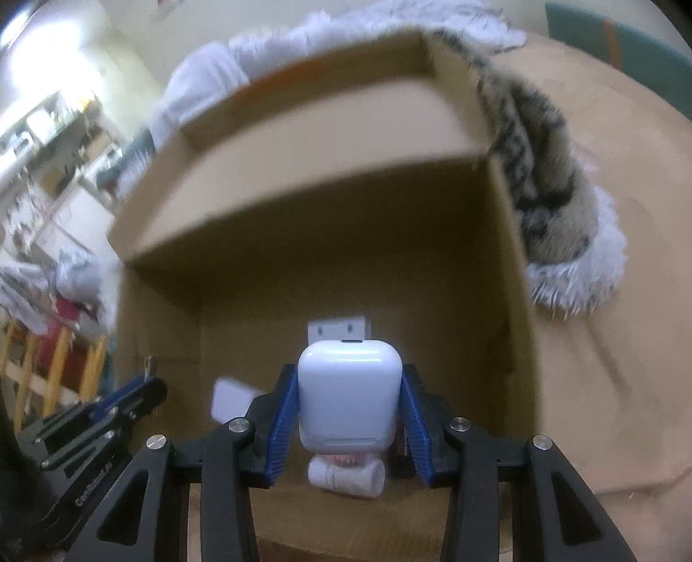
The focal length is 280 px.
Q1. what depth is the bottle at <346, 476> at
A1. Roughly 5.7 inches

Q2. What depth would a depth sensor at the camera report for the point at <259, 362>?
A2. Roughly 9.3 inches

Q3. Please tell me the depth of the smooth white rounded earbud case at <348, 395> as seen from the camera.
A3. Roughly 4.0 inches

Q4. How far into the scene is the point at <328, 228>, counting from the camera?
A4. Roughly 6.9 inches

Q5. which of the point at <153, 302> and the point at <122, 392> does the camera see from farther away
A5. The point at <153, 302>

